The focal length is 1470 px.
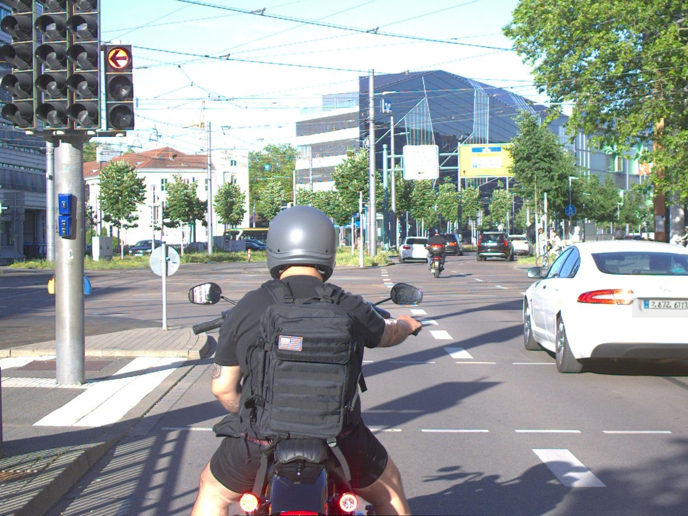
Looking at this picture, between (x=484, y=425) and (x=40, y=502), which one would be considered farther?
(x=484, y=425)

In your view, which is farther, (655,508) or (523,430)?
(523,430)

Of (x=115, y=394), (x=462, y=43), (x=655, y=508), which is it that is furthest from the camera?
(x=462, y=43)

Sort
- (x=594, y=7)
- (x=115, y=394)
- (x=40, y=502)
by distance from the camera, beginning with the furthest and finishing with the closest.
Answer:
(x=594, y=7) > (x=115, y=394) > (x=40, y=502)

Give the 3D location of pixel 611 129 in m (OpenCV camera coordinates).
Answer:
(12.27, -5.87, 67.54)

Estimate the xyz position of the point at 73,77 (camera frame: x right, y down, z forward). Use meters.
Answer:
(-2.52, -1.67, 13.75)

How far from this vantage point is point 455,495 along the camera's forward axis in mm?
8691

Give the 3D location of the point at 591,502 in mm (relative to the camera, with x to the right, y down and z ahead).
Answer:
(1417, 1388, 8431)

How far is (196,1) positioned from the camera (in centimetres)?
2542

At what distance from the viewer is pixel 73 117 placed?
13.7 metres

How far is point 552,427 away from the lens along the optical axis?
11.7m

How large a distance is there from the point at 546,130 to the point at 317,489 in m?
71.0

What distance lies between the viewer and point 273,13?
27.1 m

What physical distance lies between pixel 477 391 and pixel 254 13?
587 inches

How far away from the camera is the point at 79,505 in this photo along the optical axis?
8.18 meters

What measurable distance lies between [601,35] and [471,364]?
47.4m

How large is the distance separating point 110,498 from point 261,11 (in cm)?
2384

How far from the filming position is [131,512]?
8.06 m

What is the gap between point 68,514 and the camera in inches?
312

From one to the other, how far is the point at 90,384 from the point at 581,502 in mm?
6800

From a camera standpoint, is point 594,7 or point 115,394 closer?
point 115,394

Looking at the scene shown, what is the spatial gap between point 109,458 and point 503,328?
1343 cm

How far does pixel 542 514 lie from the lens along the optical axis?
318 inches
